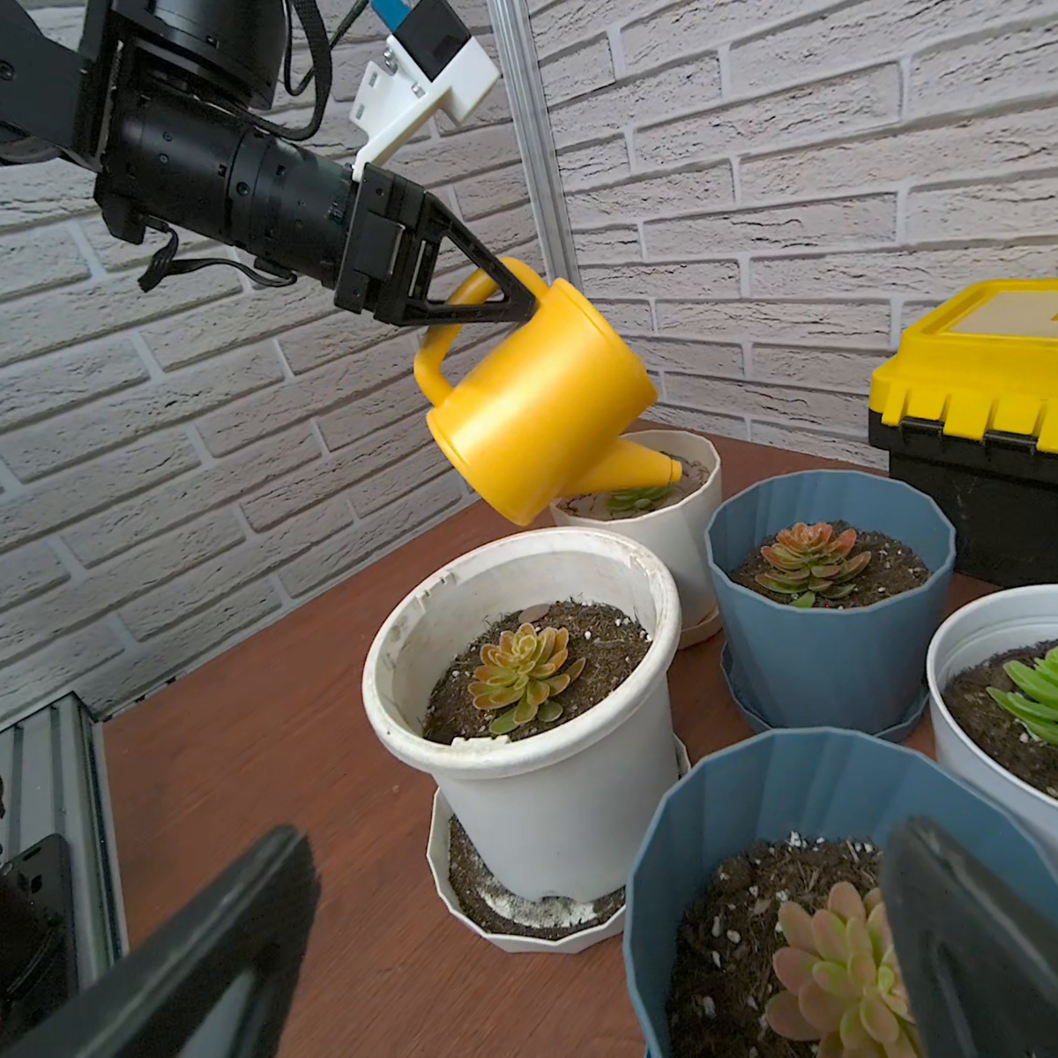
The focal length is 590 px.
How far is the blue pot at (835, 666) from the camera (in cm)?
30.0
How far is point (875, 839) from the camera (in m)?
0.243
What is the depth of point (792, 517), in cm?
41.7
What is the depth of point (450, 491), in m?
0.884
